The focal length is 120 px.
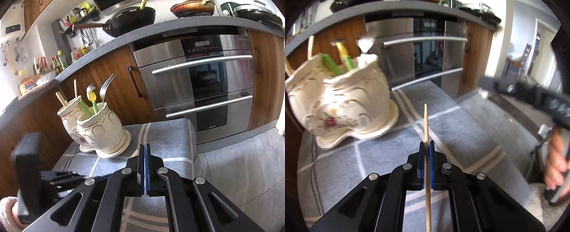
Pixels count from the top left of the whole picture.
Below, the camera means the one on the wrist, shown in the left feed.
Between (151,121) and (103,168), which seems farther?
(151,121)

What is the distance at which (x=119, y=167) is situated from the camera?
23.6 centimetres

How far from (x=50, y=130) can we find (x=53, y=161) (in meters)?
0.15

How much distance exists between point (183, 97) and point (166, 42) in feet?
0.85

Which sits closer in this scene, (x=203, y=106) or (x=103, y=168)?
(x=103, y=168)

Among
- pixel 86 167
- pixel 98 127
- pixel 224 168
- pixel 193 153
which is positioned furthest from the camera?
pixel 224 168

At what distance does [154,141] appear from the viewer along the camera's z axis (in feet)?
0.87

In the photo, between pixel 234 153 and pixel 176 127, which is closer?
pixel 176 127

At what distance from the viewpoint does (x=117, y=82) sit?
1.693ft

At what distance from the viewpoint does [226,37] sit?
0.32m

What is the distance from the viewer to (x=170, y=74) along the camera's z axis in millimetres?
465

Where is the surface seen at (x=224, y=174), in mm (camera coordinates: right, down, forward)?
(503, 352, 516)

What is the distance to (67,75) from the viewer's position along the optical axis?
484 millimetres

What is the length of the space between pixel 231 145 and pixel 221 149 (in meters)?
0.09

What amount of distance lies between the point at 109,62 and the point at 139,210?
0.52m

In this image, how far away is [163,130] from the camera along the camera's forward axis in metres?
0.29

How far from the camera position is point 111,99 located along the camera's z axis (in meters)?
0.57

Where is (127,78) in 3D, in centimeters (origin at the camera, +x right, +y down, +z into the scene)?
(-6.8, -16.6, 50.0)

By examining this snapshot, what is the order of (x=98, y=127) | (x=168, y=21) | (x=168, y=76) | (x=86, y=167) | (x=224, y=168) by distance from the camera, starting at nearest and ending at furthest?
(x=98, y=127), (x=86, y=167), (x=168, y=21), (x=168, y=76), (x=224, y=168)

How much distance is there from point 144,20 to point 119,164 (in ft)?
2.36

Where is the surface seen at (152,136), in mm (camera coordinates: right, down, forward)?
(25, 50, 283)

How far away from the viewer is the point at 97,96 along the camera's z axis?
1.846 feet

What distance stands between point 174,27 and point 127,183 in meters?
0.48
